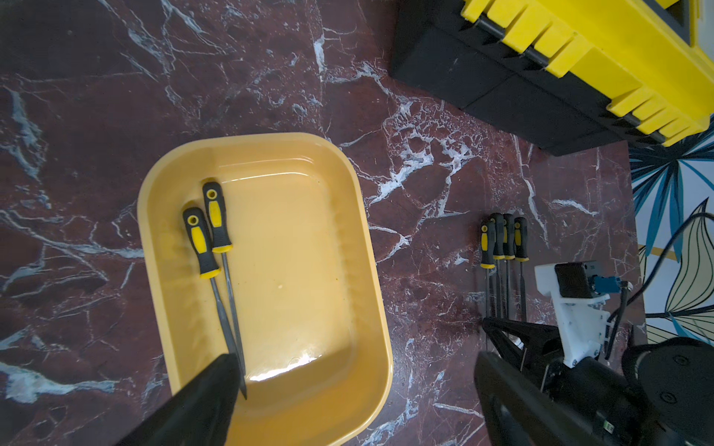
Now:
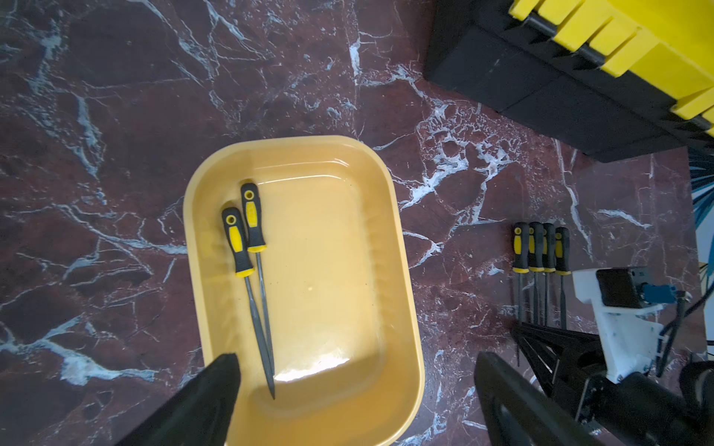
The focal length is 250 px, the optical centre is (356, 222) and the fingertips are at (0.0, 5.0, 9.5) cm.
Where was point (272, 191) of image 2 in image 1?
[237, 190]
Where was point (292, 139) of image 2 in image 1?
[256, 137]
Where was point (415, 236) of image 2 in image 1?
[384, 231]
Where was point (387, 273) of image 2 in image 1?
[356, 268]
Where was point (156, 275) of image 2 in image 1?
[113, 281]
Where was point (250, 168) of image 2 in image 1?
[213, 166]
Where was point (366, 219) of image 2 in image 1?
[334, 215]
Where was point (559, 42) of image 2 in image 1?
[507, 44]
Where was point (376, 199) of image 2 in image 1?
[343, 195]
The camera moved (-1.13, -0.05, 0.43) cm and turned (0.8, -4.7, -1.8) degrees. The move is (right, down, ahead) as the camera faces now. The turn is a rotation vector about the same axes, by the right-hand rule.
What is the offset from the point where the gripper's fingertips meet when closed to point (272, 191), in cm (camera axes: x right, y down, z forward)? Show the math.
Match in image 1: (237, 190)
Lens distortion: small
Corrected for the turn = (237, 190) rotated by (-0.8, 4.7, 1.8) degrees = (262, 191)
Shift in x = 262 − 272 = -10 px
Pixels from centre = 262 − 356 = -94 px
Depth = (focal length × move right − pixels from centre × move ahead) / shift = (250 × (-1.13) − (-94) × 0.43) / (-10) = (-282.5 − (-40.42)) / (-10) = -242.08 / (-10) = 24.2 cm
Right of the camera ≈ -8.1 cm
Down from the camera ≈ -2.8 cm
From the fingertips = (right, down, depth) − fingertips = (-8.1, -2.8, 24.2) − (0.0, 5.0, 9.5) = (-8.1, -7.8, 14.7) cm
Would the fingertips close on that exact spot? no
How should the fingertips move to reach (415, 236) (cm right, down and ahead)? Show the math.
Match in image 1: (384, 231)
Lens distortion: small
Corrected for the turn = (384, 231) rotated by (-0.8, 4.7, 1.8) degrees = (405, 236)
Shift in x = 405 − 415 = -10 px
Pixels from centre = 405 − 356 = 49 px
Depth = (focal length × move right − pixels from centre × move ahead) / shift = (250 × (-1.13) − 49 × 0.43) / (-10) = (-282.5 − 21.07) / (-10) = -303.57 / (-10) = 30.4 cm
Right of the camera = (x − centre x) × depth / focal length = (415 − 356) × 30.4 / 250 = 7.2 cm
Down from the camera = (y − centre y) × depth / focal length = (236 − 222) × 30.4 / 250 = 1.7 cm
From the fingertips = (right, down, depth) − fingertips = (7.2, 1.7, 30.4) − (0.0, 5.0, 9.5) = (7.2, -3.3, 20.9) cm
Would the fingertips close on that exact spot? no
